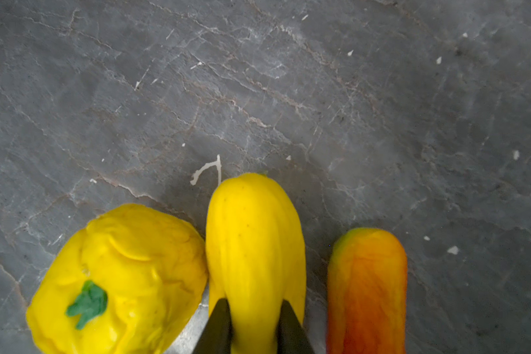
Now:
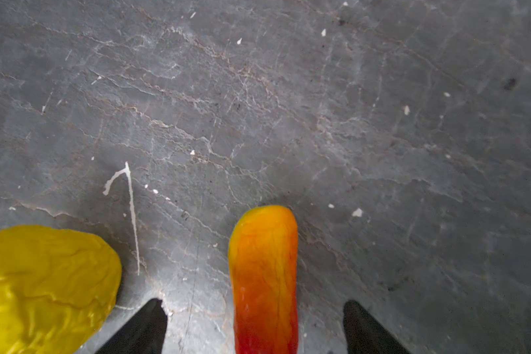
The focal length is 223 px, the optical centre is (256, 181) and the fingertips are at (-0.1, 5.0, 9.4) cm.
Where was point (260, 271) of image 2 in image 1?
[377, 298]
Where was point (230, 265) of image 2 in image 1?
[340, 285]
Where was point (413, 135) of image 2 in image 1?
[520, 181]
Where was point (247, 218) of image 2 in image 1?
[358, 238]
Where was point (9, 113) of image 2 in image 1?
[101, 82]
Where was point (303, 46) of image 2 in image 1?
[416, 70]
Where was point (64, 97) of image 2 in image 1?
[160, 76]
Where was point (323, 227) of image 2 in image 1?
[416, 258]
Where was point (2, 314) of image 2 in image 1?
[150, 296]
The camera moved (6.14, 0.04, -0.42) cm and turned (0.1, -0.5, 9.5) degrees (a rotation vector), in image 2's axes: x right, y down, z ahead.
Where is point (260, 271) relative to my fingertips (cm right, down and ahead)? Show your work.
Same point in image 1: (377, 298)
Lens distortion: small
Corrected for the turn = (377, 298) rotated by (-0.1, 0.5, -9.5) degrees = (397, 277)
Shift in x = 397 - 260 = 137 px
Pixels from centre = 397 - 256 = 141 px
Depth = (focal length * move right - pixels from centre * move ahead) / shift = (223 * 6.14 - 141 * (-0.42)) / 137 = (1369.22 - (-59.22)) / 137 = 1428.44 / 137 = 10.4 cm
Right of the camera ~ 0.2 cm
Down from the camera ~ 4.0 cm
Offset = (right, down, depth) - fingertips = (0.2, 4.0, 10.4) - (-0.1, 5.0, 9.4) = (0.3, -1.0, 1.0) cm
Between the fingers? maybe
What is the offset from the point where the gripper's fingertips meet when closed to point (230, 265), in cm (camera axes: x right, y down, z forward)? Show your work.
Same point in image 1: (340, 285)
Lens distortion: small
Corrected for the turn = (340, 285) rotated by (-0.1, 0.5, -9.5) degrees = (358, 270)
Shift in x = 358 - 230 = 128 px
Pixels from centre = 358 - 256 = 102 px
Depth = (focal length * move right - pixels from centre * move ahead) / shift = (223 * 6.14 - 102 * (-0.42)) / 128 = (1369.22 - (-42.84)) / 128 = 1412.06 / 128 = 11.0 cm
Right of the camera ~ -1.3 cm
Down from the camera ~ 3.9 cm
Offset = (right, down, depth) - fingertips = (-1.3, 3.9, 11.0) - (-0.1, 5.0, 9.4) = (-1.2, -1.1, 1.6) cm
Between the fingers? no
